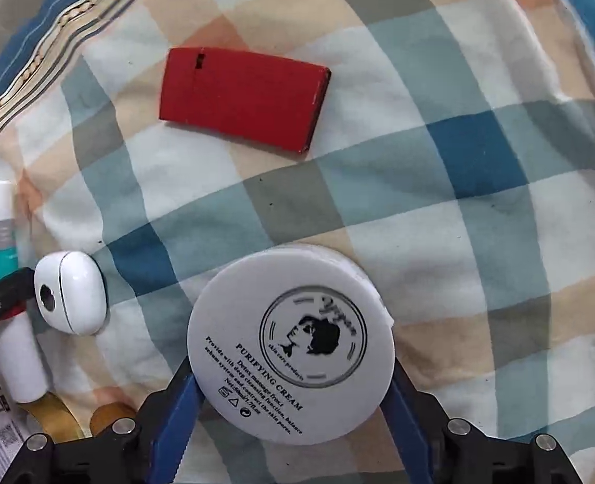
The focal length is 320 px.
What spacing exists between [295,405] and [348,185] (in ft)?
0.248

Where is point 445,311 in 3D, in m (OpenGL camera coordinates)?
(0.056, -0.025, -0.110)

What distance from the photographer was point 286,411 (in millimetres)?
89

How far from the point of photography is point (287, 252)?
8.6 cm

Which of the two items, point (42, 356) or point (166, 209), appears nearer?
point (166, 209)

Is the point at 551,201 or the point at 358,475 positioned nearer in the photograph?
the point at 551,201

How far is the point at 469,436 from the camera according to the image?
0.196 ft

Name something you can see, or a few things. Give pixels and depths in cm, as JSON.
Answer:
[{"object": "gold roll", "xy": [56, 418], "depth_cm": 15.2}, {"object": "red flat box", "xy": [244, 98], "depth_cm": 11.0}, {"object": "round white cream jar", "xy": [292, 345], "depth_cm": 8.7}]

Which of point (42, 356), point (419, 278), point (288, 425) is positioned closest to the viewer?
point (288, 425)

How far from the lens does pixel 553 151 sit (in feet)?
0.283

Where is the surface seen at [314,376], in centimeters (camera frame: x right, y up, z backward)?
(0.5, -3.8, -8.7)

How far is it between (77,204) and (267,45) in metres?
0.119

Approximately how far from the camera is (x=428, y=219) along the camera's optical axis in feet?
0.350

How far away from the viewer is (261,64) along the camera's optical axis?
105 millimetres

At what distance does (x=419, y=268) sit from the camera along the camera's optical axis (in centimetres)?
11.0

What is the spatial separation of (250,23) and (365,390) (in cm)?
13.5

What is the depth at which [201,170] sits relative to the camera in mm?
122
